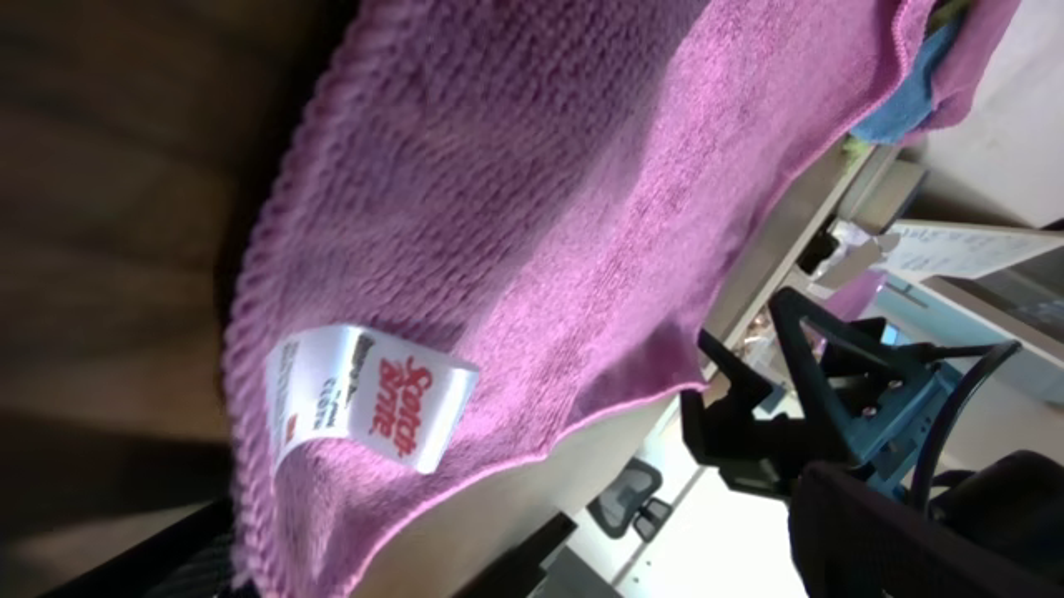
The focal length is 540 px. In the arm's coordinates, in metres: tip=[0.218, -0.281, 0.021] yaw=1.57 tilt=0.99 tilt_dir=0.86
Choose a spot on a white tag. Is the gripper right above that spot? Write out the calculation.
White tag: pixel (363, 387)
Going straight down, the gripper lands at: (400, 372)
Offset right in the picture ≈ -0.009 m
Offset up in the picture ≈ 0.021 m, after correcting for the viewing angle (in raw pixels, the point is below the landing spot)
Picture right, in the arm's axes = (cos(yaw), sin(yaw)) = (cos(1.57), sin(1.57)) = (0.001, 1.000)
Picture up, in the arm's axes = (-sin(yaw), cos(yaw)) = (-1.000, 0.001)
Move = offset right × picture right + offset up × picture up = -0.009 × (0.001, 1.000) + 0.021 × (-1.000, 0.001) = (-0.021, -0.009) m
Goal = tip + move = (0.218, -0.281) + (-0.021, -0.009) = (0.197, -0.290) m
Length of the move = √((-0.021)² + (-0.009)²) = 0.023 m
Lined up (within 0.02 m)? 0.023 ≥ 0.02, so no
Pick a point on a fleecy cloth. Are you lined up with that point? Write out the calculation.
Fleecy cloth: pixel (552, 147)
Going straight down, the gripper lands at: (400, 372)
Offset right in the picture ≈ 0.034 m
Offset up in the picture ≈ 0.040 m
Picture right, in the arm's axes = (cos(yaw), sin(yaw)) = (cos(1.57), sin(1.57)) = (0.001, 1.000)
Picture up, in the arm's axes = (-sin(yaw), cos(yaw)) = (-1.000, 0.001)
Move = offset right × picture right + offset up × picture up = 0.034 × (0.001, 1.000) + 0.040 × (-1.000, 0.001) = (-0.040, 0.034) m
Goal = tip + move = (0.218, -0.281) + (-0.040, 0.034) = (0.178, -0.247) m
Length of the move = √((-0.040)² + 0.034²) = 0.052 m
Lined up (within 0.02 m)? 0.052 ≥ 0.02, so no
